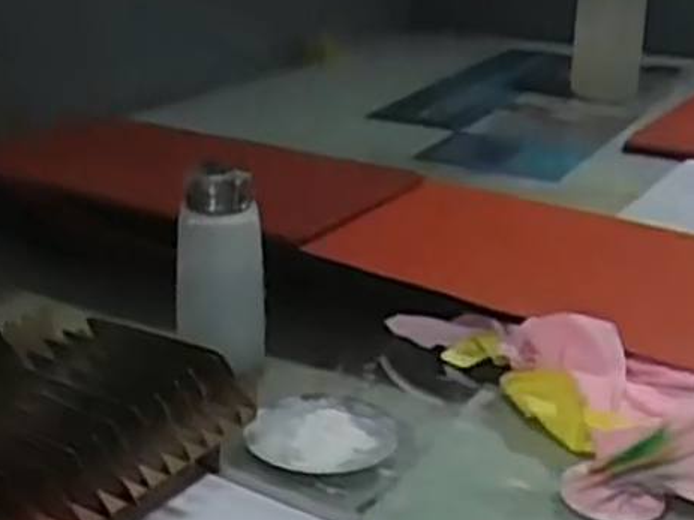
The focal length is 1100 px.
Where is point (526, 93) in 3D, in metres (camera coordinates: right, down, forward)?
(0.212, -0.196, 1.320)

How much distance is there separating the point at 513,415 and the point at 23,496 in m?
0.295

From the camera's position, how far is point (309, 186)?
3.500ft

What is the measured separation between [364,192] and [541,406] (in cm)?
45.8

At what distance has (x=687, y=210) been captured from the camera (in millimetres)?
950

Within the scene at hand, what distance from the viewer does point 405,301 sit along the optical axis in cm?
75.1

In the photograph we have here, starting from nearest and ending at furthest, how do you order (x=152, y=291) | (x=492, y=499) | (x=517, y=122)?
1. (x=492, y=499)
2. (x=152, y=291)
3. (x=517, y=122)

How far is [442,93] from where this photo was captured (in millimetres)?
1198

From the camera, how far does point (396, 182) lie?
3.339 feet

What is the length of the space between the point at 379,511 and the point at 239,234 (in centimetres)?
19.2

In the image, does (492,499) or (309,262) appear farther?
(309,262)

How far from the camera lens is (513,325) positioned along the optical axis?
71.3 centimetres

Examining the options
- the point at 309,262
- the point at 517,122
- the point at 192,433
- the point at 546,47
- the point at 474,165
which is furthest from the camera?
the point at 546,47

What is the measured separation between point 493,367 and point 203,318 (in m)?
0.187

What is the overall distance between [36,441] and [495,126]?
772mm

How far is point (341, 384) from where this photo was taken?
0.682 m

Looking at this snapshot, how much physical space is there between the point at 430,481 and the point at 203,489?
121mm

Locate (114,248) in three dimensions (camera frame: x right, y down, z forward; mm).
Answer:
(-195, -10, 917)

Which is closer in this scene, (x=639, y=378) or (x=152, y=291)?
(x=639, y=378)

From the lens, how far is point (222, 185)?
2.130 ft

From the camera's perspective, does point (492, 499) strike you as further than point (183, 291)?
No

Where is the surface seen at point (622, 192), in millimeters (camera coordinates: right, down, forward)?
(228, -55, 925)

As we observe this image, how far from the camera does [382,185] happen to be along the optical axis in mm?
1033
